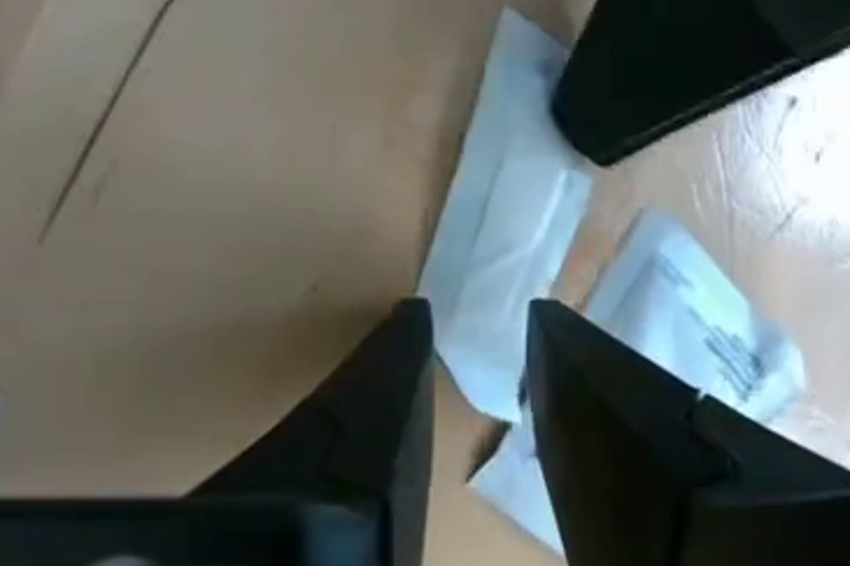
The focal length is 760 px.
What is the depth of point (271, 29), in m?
0.096
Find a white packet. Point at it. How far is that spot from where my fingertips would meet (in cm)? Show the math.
Where the fingertips would meet: pixel (499, 341), depth ~ 10.9 cm
White packet: pixel (518, 192), depth ~ 11.4 cm
Ahead = object depth - fingertip depth = 11.4 - 10.9 = 0.5 cm
Right of the fingertips ~ 0.3 cm
Down from the fingertips ~ -2.1 cm
Straight-line distance = sqrt(ahead**2 + right**2 + down**2) = sqrt(0.5**2 + 0.3**2 + (-2.1)**2) = 2.2 cm
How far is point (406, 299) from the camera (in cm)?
10.6
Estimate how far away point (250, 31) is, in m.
0.095
